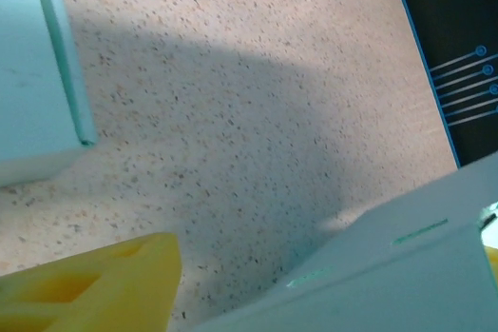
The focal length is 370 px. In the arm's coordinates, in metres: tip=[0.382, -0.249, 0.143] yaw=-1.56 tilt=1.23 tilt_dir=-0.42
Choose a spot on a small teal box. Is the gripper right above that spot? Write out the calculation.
Small teal box: at (45, 126)
Going straight down, the gripper lands at: (85, 290)
Offset right in the picture ≈ -0.047 m
Offset up in the picture ≈ 0.048 m
Picture right, in the arm's axes = (cos(yaw), sin(yaw)) = (cos(-1.56), sin(-1.56)) = (0.011, -1.000)
Picture up, in the arm's axes = (-sin(yaw), cos(yaw)) = (1.000, 0.011)
Move = offset right × picture right + offset up × picture up = -0.047 × (0.011, -1.000) + 0.048 × (1.000, 0.011) = (0.047, 0.048) m
New position = tip + move = (0.382, -0.249) + (0.047, 0.048) = (0.429, -0.201) m
Distance to move = √(0.047² + 0.048²) = 0.067 m
Lined up (within 0.02 m)? 0.067 ≥ 0.02, so no
